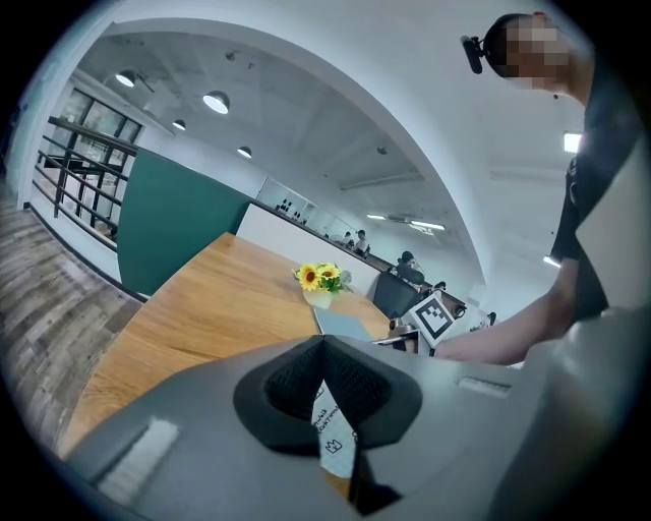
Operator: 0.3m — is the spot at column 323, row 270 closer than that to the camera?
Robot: no
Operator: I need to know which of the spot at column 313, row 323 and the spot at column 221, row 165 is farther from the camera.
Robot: spot at column 221, row 165
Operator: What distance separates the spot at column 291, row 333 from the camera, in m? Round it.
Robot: 0.4
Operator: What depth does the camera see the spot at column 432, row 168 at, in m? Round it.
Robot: 1.2
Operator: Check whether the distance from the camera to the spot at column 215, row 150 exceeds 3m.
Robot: yes
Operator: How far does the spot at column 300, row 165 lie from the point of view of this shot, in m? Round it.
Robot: 4.6
